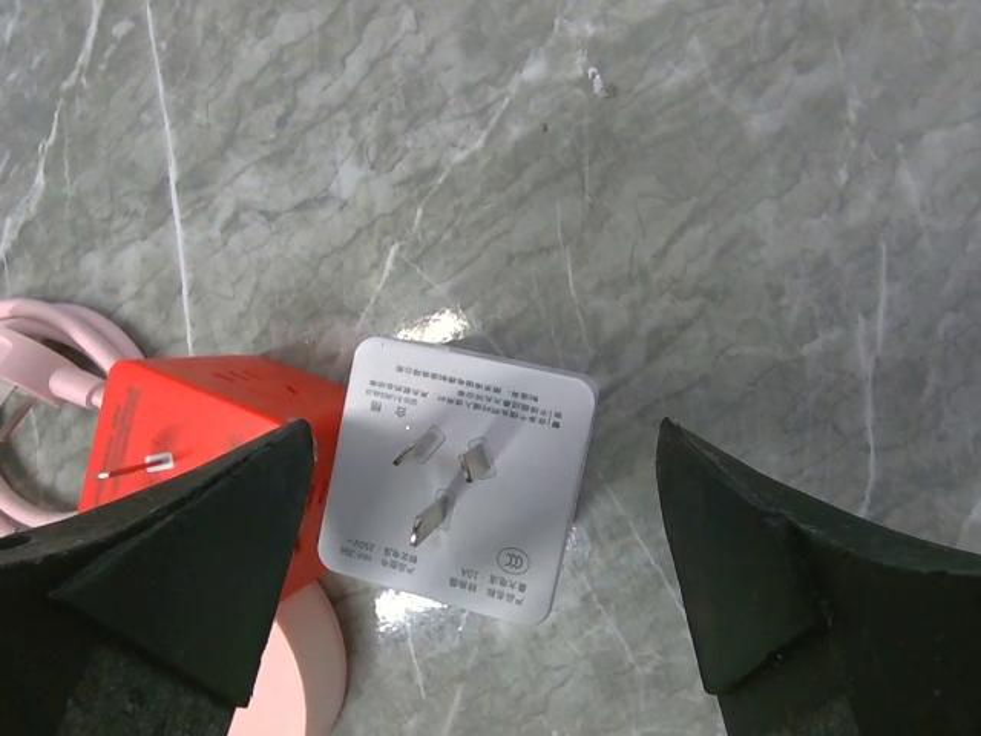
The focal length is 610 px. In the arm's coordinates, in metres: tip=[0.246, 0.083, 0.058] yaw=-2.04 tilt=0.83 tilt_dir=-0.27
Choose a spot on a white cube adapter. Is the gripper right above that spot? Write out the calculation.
White cube adapter: pixel (462, 459)
Where the gripper would land: (480, 439)
Error right in the picture ≈ -0.001 m
Error up in the picture ≈ -0.003 m
Picture right, in the arm's axes = (cos(yaw), sin(yaw)) = (cos(-2.04), sin(-2.04)) = (-0.452, -0.892)
Picture up, in the arm's axes = (-sin(yaw), cos(yaw)) = (0.892, -0.452)
Move = error right × picture right + error up × picture up = -0.001 × (-0.452, -0.892) + (-0.003) × (0.892, -0.452) = (-0.002, 0.002) m
Goal = tip + move = (0.246, 0.083) + (-0.002, 0.002) = (0.244, 0.085) m
Distance to move = √((-0.002)² + 0.002²) = 0.003 m
Lined up (within 0.02 m)? 0.003 < 0.02, so yes
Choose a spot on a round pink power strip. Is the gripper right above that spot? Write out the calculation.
Round pink power strip: pixel (301, 683)
Where the gripper would land: (480, 439)
Error right in the picture ≈ -0.064 m
Error up in the picture ≈ -0.084 m
Picture right, in the arm's axes = (cos(yaw), sin(yaw)) = (cos(-2.04), sin(-2.04)) = (-0.452, -0.892)
Picture up, in the arm's axes = (-sin(yaw), cos(yaw)) = (0.892, -0.452)
Move = error right × picture right + error up × picture up = -0.064 × (-0.452, -0.892) + (-0.084) × (0.892, -0.452) = (-0.046, 0.095) m
Goal = tip + move = (0.246, 0.083) + (-0.046, 0.095) = (0.200, 0.178) m
Distance to move = √((-0.046)² + 0.095²) = 0.106 m
Lined up (within 0.02 m)? 0.106 ≥ 0.02, so no
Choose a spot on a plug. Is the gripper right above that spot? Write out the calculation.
Plug: pixel (175, 413)
Where the gripper would land: (480, 439)
Error right in the picture ≈ -0.079 m
Error up in the picture ≈ 0.006 m
Picture right, in the arm's axes = (cos(yaw), sin(yaw)) = (cos(-2.04), sin(-2.04)) = (-0.452, -0.892)
Picture up, in the arm's axes = (-sin(yaw), cos(yaw)) = (0.892, -0.452)
Move = error right × picture right + error up × picture up = -0.079 × (-0.452, -0.892) + 0.006 × (0.892, -0.452) = (0.041, 0.068) m
Goal = tip + move = (0.246, 0.083) + (0.041, 0.068) = (0.287, 0.151) m
Distance to move = √(0.041² + 0.068²) = 0.079 m
Lined up (within 0.02 m)? 0.079 ≥ 0.02, so no
